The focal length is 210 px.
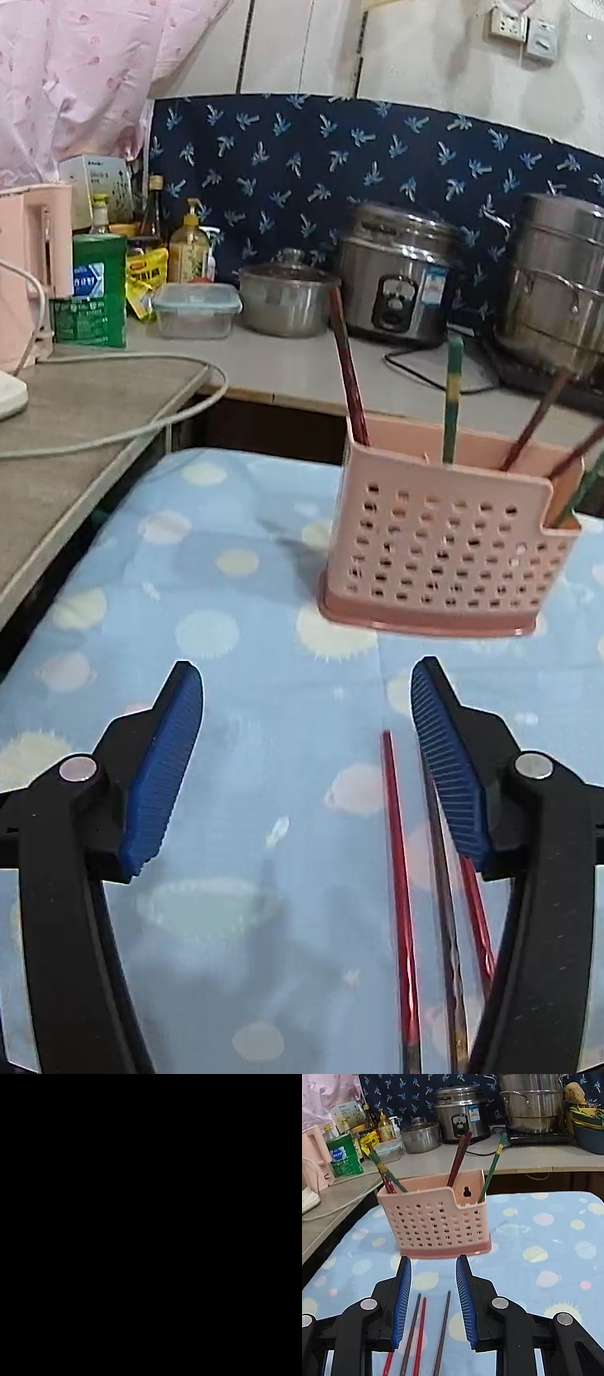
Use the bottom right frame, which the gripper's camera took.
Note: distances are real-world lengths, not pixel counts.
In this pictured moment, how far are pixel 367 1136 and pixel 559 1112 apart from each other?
912 millimetres

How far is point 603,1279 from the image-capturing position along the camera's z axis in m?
0.289

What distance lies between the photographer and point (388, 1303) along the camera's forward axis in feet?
0.271

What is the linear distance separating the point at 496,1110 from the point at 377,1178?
0.791 meters

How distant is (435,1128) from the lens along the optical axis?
2.950 feet

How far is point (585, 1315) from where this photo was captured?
252 millimetres

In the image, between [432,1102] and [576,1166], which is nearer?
[576,1166]

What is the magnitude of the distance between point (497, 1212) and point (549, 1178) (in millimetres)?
335

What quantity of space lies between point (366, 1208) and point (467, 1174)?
0.444 m

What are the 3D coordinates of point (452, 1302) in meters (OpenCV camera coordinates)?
(0.001, 0.123, 0.328)

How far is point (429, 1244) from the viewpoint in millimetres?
408

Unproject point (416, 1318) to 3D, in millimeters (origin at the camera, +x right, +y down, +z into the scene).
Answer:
(-53, 147, 311)

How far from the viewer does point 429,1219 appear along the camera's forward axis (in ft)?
1.214

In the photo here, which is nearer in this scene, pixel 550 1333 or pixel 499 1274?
pixel 550 1333

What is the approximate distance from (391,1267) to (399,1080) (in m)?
1.113

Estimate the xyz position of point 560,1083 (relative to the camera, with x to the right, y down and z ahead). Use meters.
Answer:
(0.433, -0.532, 0.626)

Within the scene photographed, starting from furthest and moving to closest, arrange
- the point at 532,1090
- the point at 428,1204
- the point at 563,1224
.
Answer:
the point at 532,1090 > the point at 563,1224 > the point at 428,1204

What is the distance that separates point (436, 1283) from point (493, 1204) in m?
0.266

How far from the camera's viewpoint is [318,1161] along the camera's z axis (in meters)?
0.661

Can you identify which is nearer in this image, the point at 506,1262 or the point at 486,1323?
the point at 486,1323

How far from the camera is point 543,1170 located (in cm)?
60.9

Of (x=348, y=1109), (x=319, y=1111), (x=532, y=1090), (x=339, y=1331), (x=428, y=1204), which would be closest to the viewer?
(x=339, y=1331)

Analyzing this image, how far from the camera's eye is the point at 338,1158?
744mm
